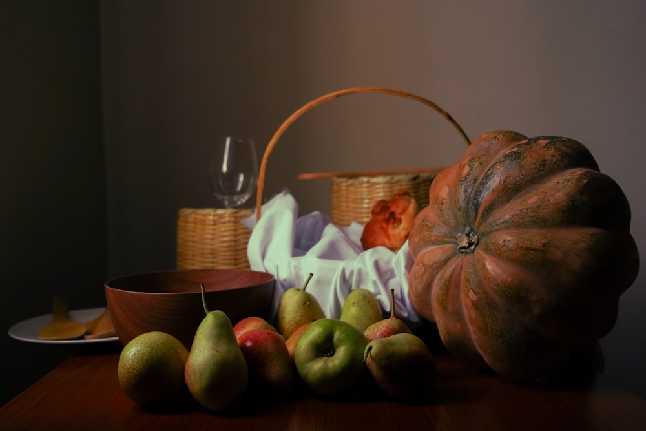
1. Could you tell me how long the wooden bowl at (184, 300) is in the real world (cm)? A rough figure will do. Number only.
20
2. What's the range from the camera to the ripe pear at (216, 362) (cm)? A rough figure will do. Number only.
90
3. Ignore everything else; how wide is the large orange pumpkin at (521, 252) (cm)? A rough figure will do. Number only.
26
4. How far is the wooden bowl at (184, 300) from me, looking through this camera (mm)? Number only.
1017
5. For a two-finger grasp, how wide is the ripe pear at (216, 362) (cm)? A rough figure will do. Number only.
6
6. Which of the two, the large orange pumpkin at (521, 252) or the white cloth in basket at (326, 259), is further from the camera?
white cloth in basket
